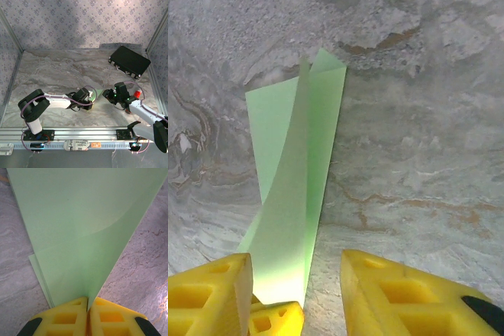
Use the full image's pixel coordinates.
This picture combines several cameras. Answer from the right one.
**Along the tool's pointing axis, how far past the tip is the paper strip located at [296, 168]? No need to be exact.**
9 centimeters

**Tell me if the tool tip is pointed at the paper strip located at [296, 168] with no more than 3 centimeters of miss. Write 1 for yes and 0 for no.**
1

